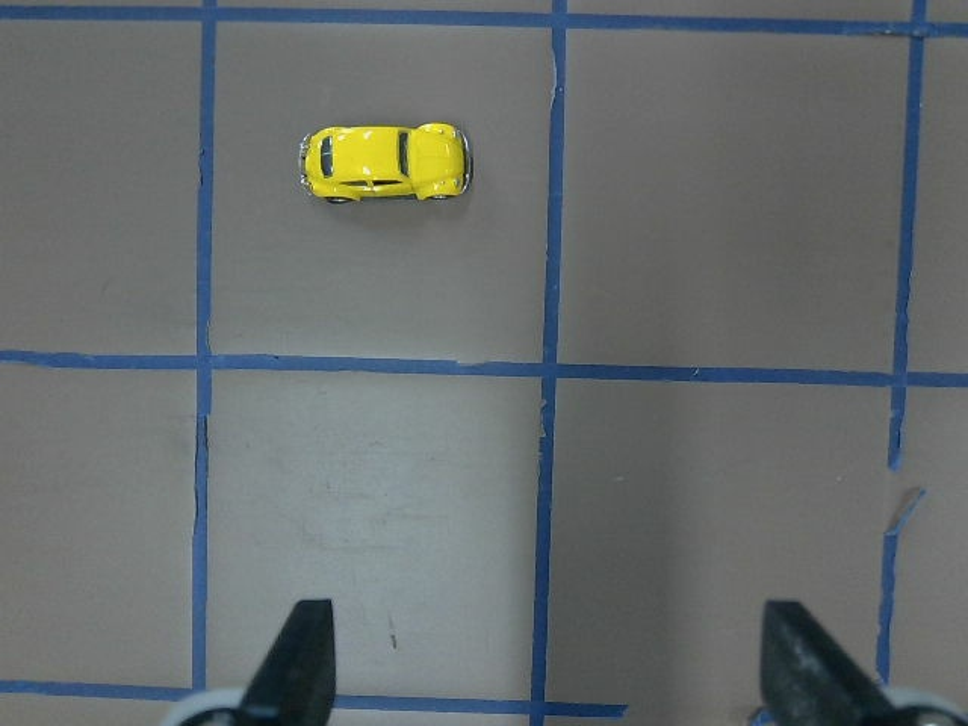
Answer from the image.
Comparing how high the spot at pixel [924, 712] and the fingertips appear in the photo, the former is lower.
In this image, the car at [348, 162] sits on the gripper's left.
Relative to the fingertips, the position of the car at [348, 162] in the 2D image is higher.
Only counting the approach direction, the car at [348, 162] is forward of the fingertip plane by 306 mm.
